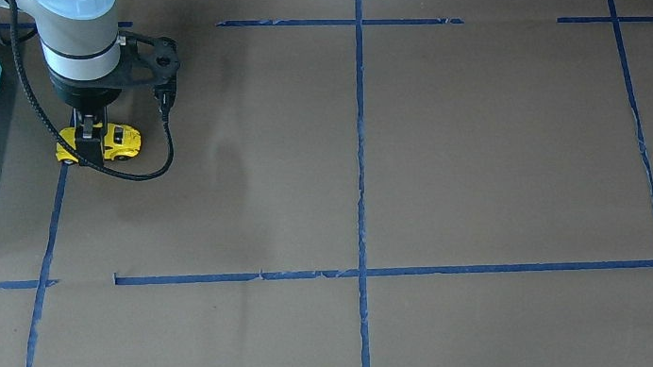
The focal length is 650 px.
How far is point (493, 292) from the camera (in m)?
0.83
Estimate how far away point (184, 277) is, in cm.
82.1
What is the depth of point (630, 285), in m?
0.84
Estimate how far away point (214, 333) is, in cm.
79.6
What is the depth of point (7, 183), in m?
0.86
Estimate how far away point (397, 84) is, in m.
0.95
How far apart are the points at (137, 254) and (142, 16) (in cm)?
37.8
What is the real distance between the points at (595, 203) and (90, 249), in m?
0.67
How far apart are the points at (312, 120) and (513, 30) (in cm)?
34.5
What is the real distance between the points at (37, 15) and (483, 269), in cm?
56.8
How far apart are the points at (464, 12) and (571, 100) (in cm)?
21.7
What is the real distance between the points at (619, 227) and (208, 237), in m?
0.55
